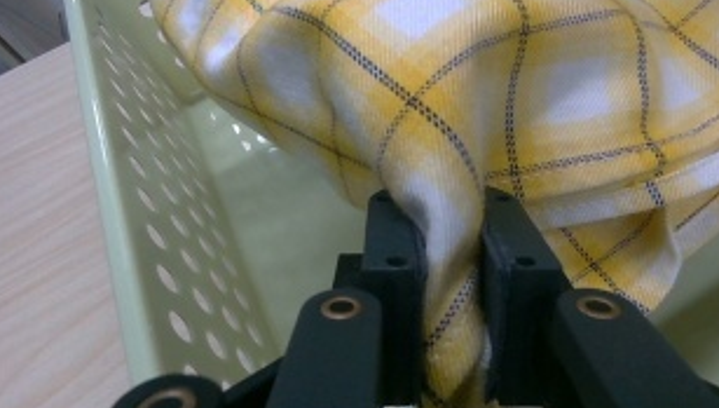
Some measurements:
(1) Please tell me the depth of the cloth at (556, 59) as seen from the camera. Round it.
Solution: 9 cm
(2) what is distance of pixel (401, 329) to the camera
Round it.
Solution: 8 cm
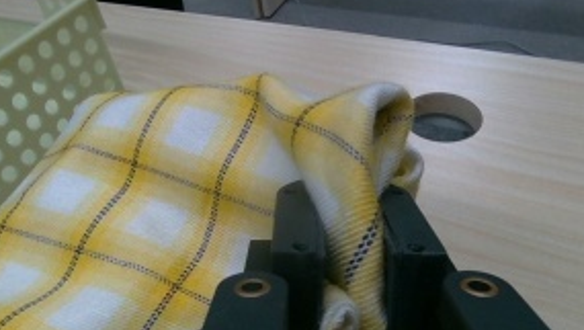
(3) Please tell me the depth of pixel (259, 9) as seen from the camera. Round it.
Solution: 180 cm
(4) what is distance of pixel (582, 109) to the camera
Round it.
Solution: 28 cm
